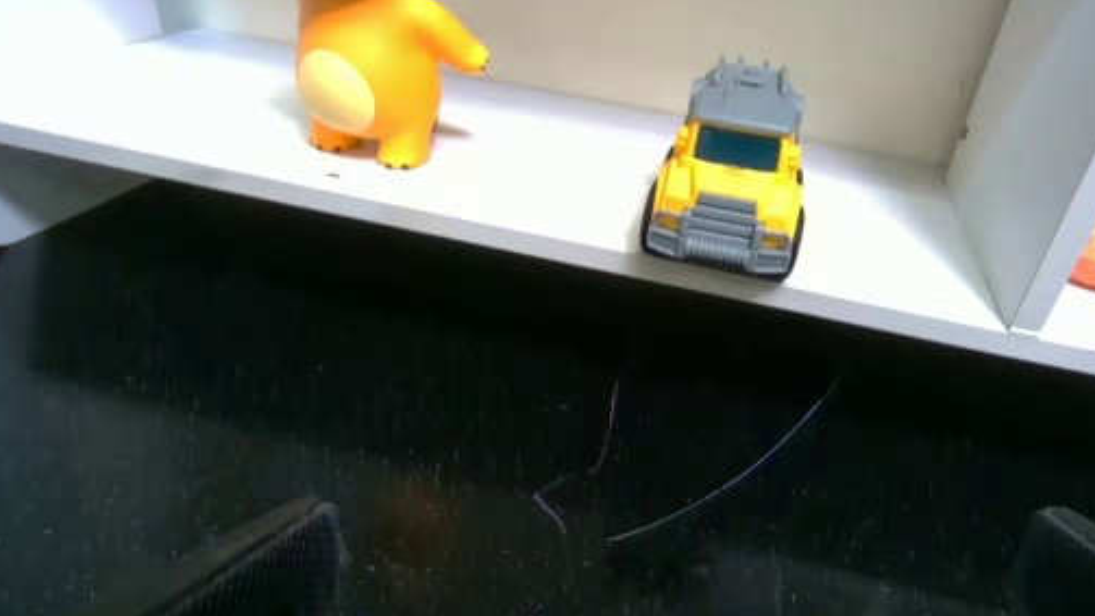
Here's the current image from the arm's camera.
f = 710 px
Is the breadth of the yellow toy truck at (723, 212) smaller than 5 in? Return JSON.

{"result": true}

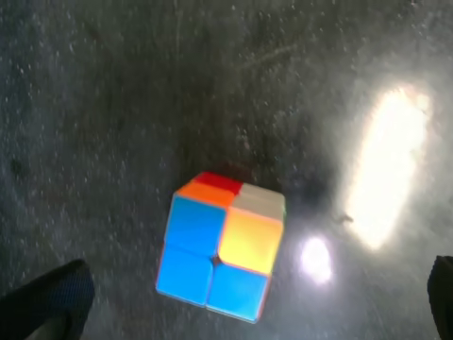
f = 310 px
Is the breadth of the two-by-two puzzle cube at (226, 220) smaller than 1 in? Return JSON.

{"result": false}

